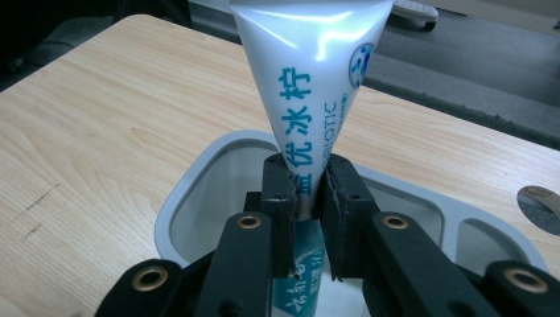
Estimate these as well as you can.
[INFO] depth to the surface at [94, 101]: 0.31 m.
[INFO] nearer to lens (the surface at [399, 115] / the surface at [85, 160]): The surface at [85, 160].
[INFO] the surface at [535, 99] z-depth: 1.26 m.
[INFO] which farther the surface at [377, 16] vs the surface at [21, 219]: The surface at [21, 219].
[INFO] depth reading for the surface at [480, 81]: 1.32 m.
